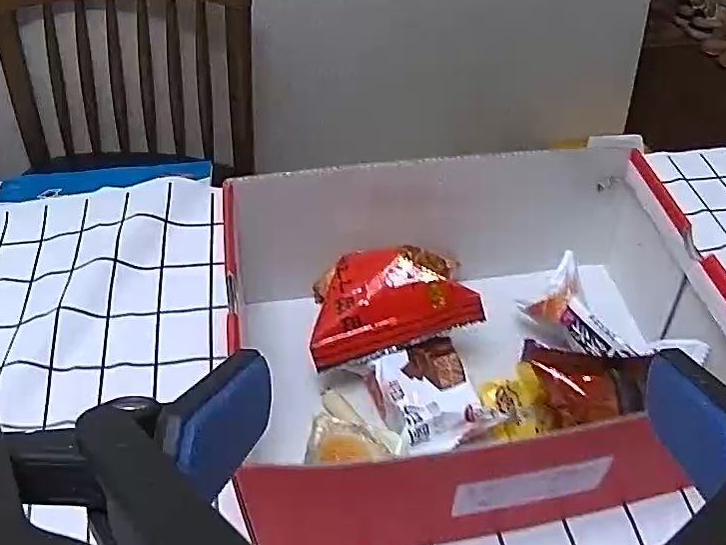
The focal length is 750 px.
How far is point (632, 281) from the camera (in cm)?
51.0
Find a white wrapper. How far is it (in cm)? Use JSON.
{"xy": [413, 397], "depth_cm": 40.5}
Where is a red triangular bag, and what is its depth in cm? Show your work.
Location: (392, 310)
Endpoints: (372, 250), (401, 347)
Span in pixels = √((401 − 372)² + (347 − 250)²) = 101 px
Actual span ≈ 6.0 cm
Depth = focal length × actual span ÷ span in pixels = 750 × 6.0 ÷ 101 = 44.6 cm
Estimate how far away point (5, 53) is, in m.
1.013
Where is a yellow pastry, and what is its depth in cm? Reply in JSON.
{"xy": [339, 440], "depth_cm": 37.5}
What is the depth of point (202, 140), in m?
1.154
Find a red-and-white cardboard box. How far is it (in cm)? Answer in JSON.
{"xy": [427, 492], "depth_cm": 31.6}
